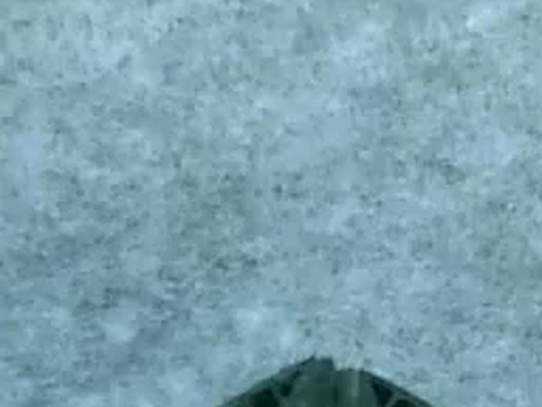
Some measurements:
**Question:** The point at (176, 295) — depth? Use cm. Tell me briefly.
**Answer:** 14.7 cm or so.

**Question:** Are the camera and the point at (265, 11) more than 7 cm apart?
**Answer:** Yes

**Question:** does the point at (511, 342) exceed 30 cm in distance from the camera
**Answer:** No

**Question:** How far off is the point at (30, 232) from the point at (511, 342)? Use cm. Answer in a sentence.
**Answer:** It's about 7.4 cm.

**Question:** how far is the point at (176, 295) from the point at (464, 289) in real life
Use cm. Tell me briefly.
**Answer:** ~4.4 cm

